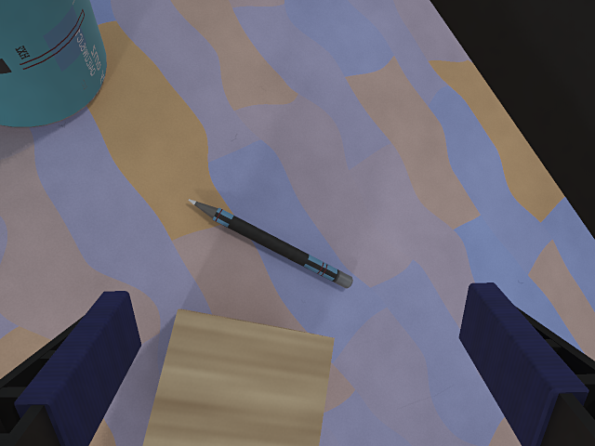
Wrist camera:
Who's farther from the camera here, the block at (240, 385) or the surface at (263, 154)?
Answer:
In terms of distance to the camera, between the block at (240, 385) and the surface at (263, 154) the larger belongs to the surface at (263, 154).
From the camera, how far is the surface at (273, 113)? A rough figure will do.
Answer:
The surface at (273, 113) appears at a camera distance of 9 inches.
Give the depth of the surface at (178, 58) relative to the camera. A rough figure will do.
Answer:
From the viewpoint of this photo, the surface at (178, 58) is 8 inches away.
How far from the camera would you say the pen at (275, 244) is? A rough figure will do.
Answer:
The distance between the lens and the pen at (275, 244) is 8 inches.
